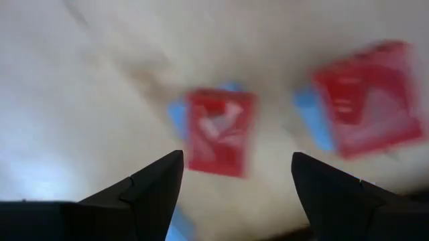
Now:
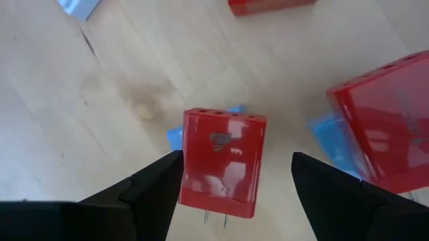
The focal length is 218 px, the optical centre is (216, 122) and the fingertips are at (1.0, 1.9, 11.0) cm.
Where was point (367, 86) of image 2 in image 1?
[346, 73]
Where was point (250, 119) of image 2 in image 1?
[242, 102]
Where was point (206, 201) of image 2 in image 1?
[207, 166]
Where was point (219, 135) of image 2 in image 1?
[216, 115]
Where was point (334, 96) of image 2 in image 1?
[317, 82]
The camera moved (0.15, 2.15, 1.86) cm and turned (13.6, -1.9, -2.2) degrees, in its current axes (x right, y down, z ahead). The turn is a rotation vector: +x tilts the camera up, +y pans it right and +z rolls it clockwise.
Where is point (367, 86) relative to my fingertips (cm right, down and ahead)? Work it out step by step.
Match in image 1: (346, 73)
Lens distortion: small
Corrected for the turn = (346, 73) rotated by (-13.6, 1.9, 2.2) degrees = (354, 130)
Parallax in y = 130 - 86 = 44 px
Pixels from centre = 130 - 122 = 8 px
Depth = (focal length × move down - pixels from centre × move ahead) / parallax = (218 × 2.15 - 8 × 1.86) / 44 = (468.7 - 14.88) / 44 = 453.82 / 44 = 10.3 cm
Right of the camera = (x - centre x) × depth / focal length = (367 - 216) × 10.3 / 218 = 7.1 cm
Down from the camera = (y - centre y) × depth / focal length = (86 - 122) × 10.3 / 218 = -1.7 cm
From the fingertips = (right, down, depth) - fingertips = (7.1, -1.7, 10.3) - (1.0, 1.9, 11.0) = (6.1, -3.6, -0.7) cm
Between the fingers? no
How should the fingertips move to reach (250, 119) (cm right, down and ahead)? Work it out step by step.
Match in image 1: (242, 102)
Lens distortion: small
Corrected for the turn = (242, 102) rotated by (-13.6, 1.9, 2.2) degrees = (249, 155)
Parallax in y = 155 - 119 = 36 px
Pixels from centre = 155 - 122 = 33 px
Depth = (focal length × move down - pixels from centre × move ahead) / parallax = (218 × 2.15 - 33 × 1.86) / 36 = (468.7 - 61.38) / 36 = 407.32 / 36 = 11.3 cm
Right of the camera = (x - centre x) × depth / focal length = (250 - 216) × 11.3 / 218 = 1.8 cm
Down from the camera = (y - centre y) × depth / focal length = (119 - 122) × 11.3 / 218 = -0.2 cm
From the fingertips = (right, down, depth) - fingertips = (1.8, -0.2, 11.3) - (1.0, 1.9, 11.0) = (0.8, -2.1, 0.3) cm
Between the fingers? no
